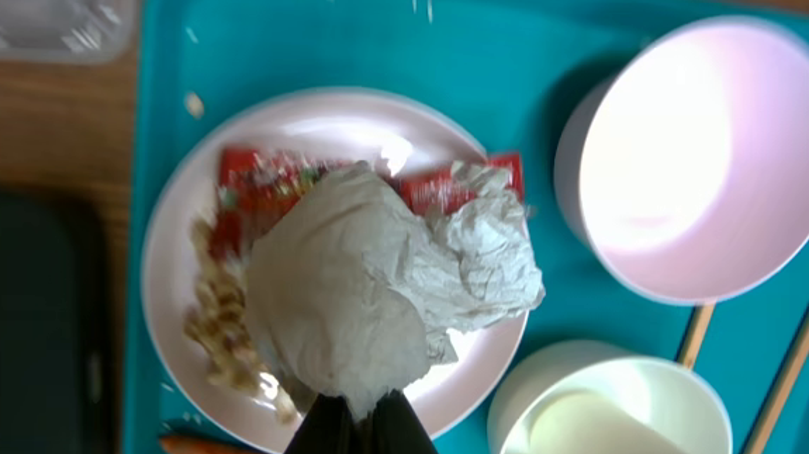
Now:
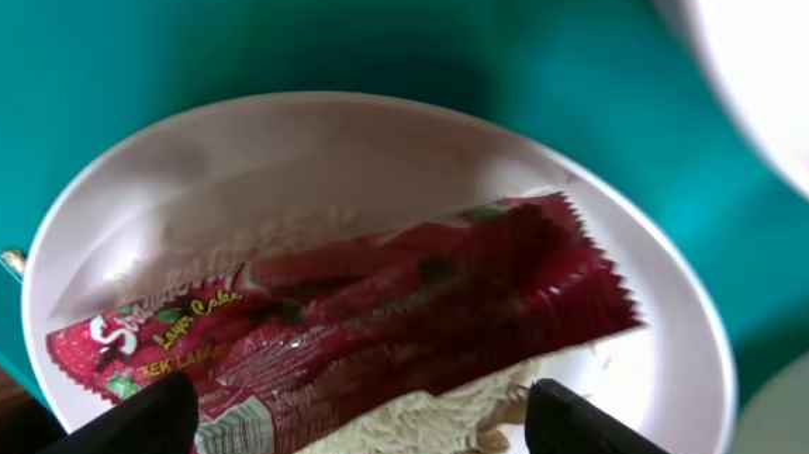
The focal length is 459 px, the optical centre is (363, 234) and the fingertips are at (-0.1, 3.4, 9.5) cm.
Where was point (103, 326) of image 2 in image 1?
[259, 167]
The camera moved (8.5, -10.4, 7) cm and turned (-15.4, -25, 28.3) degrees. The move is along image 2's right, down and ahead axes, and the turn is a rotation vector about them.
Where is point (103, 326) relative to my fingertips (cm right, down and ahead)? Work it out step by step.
Same point in image 1: (259, 167)
Lens distortion: small
Without the rotation = (259, 167) rotated by (15.4, 25, -28.3) degrees = (403, 50)
Disparity in x = 403 - 103 = 300 px
Pixels from centre = 403 - 363 = 40 px
Depth = (focal length × move right - pixels from centre × move ahead) / disparity = (459 × 8.5 - 40 × 7) / 300 = (3901.5 - 280) / 300 = 3621.5 / 300 = 12.1 cm
Right of the camera = (x - centre x) × depth / focal length = (103 - 363) × 12.1 / 459 = -6.9 cm
Down from the camera = (y - centre y) × depth / focal length = (326 - 234) × 12.1 / 459 = 2.4 cm
From the fingertips = (right, down, depth) - fingertips = (-6.9, 2.4, 12.1) - (-0.1, 3.4, 9.5) = (-6.8, -1.0, 2.6) cm
Would closing now pinch that exact spot? no
